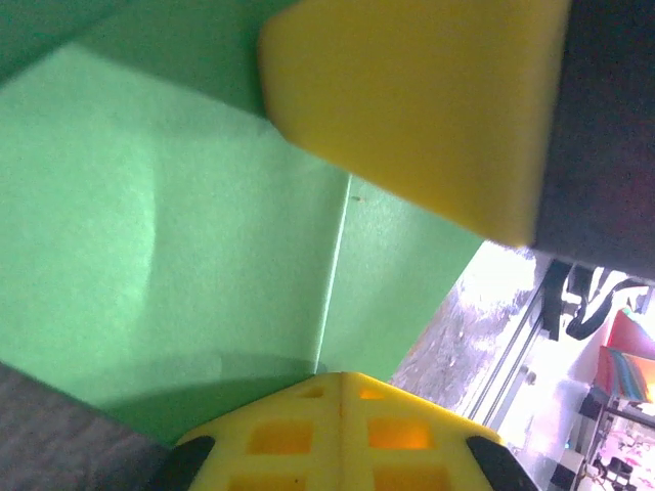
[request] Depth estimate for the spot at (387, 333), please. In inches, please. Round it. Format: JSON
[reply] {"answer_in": 4}
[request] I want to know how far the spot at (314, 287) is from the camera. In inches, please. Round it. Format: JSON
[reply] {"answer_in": 3}
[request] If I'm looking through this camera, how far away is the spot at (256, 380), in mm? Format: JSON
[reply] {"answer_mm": 74}
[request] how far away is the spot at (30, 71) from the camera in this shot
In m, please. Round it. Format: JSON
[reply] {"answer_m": 0.04}
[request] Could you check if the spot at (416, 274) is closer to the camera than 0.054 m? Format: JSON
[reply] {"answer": false}
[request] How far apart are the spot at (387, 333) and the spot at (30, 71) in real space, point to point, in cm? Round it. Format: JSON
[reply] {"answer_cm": 9}
